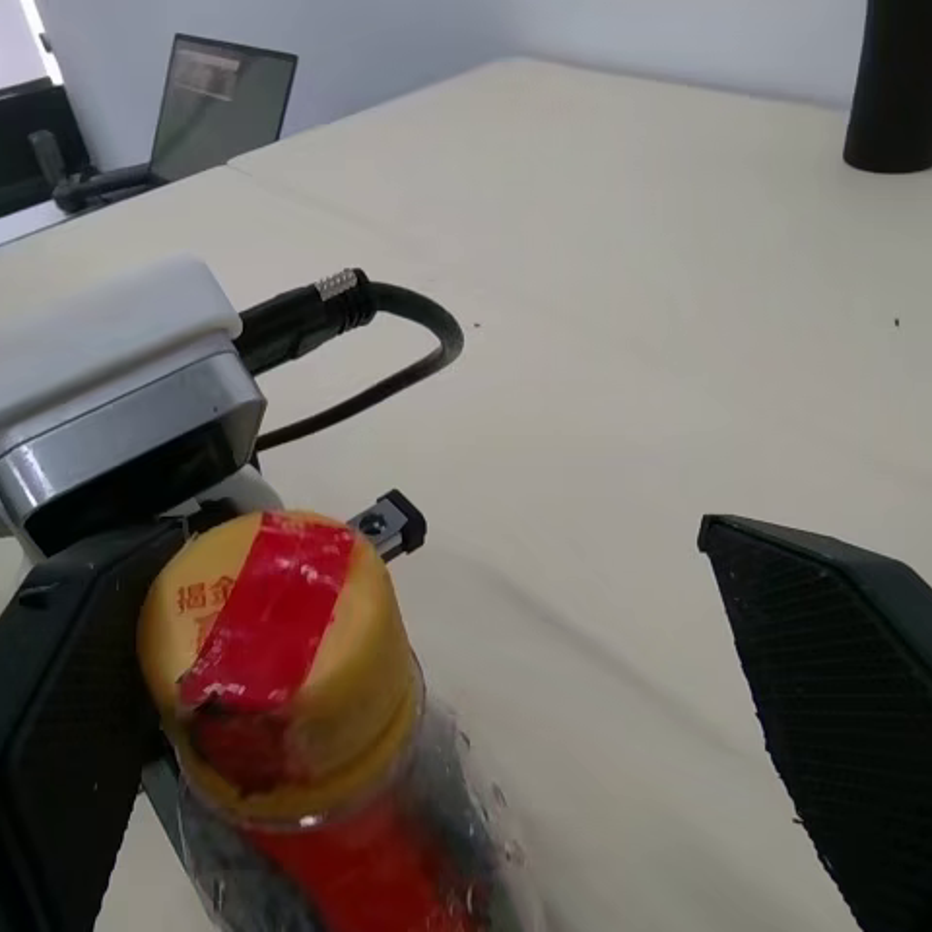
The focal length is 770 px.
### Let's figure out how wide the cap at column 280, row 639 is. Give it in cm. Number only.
2.8

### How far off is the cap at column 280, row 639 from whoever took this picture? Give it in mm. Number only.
81

